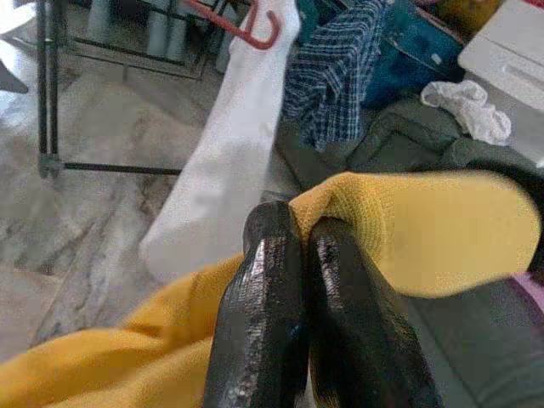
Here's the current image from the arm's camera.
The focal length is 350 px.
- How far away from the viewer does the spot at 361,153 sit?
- 1030 millimetres.
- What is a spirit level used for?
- It is used to check whether a surface is perfectly horizontal or vertical.
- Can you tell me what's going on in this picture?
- A black gripper is holding a piece of yellow fabric, with a hanger, a metal frame and a pile of clothes and other items around it.
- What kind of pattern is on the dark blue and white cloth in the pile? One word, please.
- Plaid
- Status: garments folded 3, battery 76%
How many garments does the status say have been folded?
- 3 garments
